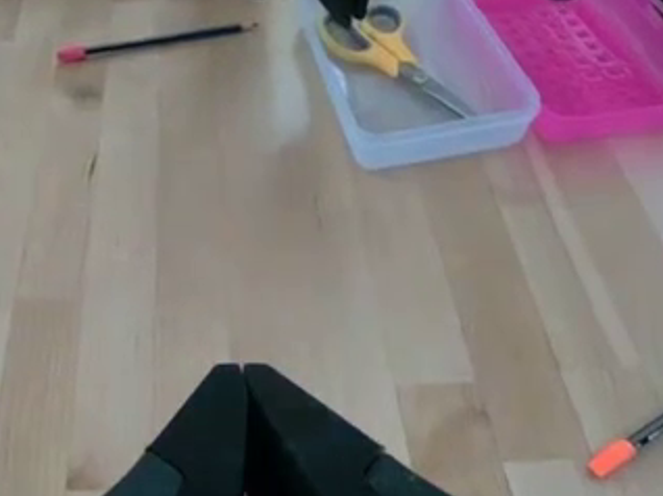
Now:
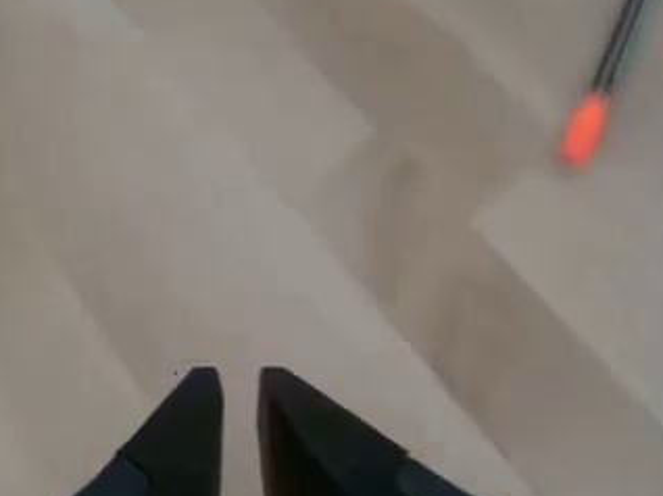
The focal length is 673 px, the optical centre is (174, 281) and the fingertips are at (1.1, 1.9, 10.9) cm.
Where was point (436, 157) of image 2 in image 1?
[504, 419]
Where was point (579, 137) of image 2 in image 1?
[605, 459]
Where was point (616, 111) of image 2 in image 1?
[638, 461]
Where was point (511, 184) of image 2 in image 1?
[545, 461]
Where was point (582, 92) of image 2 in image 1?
[621, 436]
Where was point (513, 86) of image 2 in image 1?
[579, 407]
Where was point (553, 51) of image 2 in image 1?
[616, 404]
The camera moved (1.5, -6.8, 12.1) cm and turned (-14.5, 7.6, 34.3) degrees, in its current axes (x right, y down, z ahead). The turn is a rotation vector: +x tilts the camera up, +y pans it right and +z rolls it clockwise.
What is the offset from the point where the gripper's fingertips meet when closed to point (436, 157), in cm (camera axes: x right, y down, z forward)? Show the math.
Match in image 1: (504, 419)
Lens distortion: small
Without the rotation = (504, 419) rotated by (14.5, -7.6, -34.3) degrees = (378, 78)
Parallax in y = 78 − 157 = -79 px
Pixels from centre = 78 − 281 = -203 px
Depth = (focal length × move down − pixels from centre × move ahead) / parallax = (673 × (-6.8) − (-203) × 12.1) / (-79) = (-4576.4 − (-2456.3)) / (-79) = -2120.1 / (-79) = 26.8 cm
Right of the camera = (x − centre x) × depth / focal length = (436 − 174) × 26.8 / 673 = 10.4 cm
Down from the camera = (y − centre y) × depth / focal length = (157 − 281) × 26.8 / 673 = -4.9 cm
From the fingertips = (right, down, depth) − fingertips = (10.4, -4.9, 26.8) − (1.1, 1.9, 10.9) = (9.3, -6.8, 15.9) cm
Would closing now pinch that exact spot? no
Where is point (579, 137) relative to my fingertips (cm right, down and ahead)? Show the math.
Match in image 1: (605, 459)
Lens distortion: small
Without the rotation = (605, 459) rotated by (14.5, -7.6, -34.3) degrees = (472, 58)
Parallax in x = 472 − 579 = -107 px
Pixels from centre = 472 − 174 = 298 px
Depth = (focal length × move right − pixels from centre × move ahead) / parallax = (673 × 1.5 − 298 × 12.1) / (-107) = (1009.5 − 3605.8) / (-107) = -2596.3 / (-107) = 24.3 cm
Right of the camera ≈ 14.8 cm
Down from the camera ≈ -5.2 cm
From the fingertips = (right, down, depth) − fingertips = (14.8, -5.2, 24.3) − (1.1, 1.9, 10.9) = (13.7, -7.1, 13.4) cm
Would closing now pinch that exact spot? no
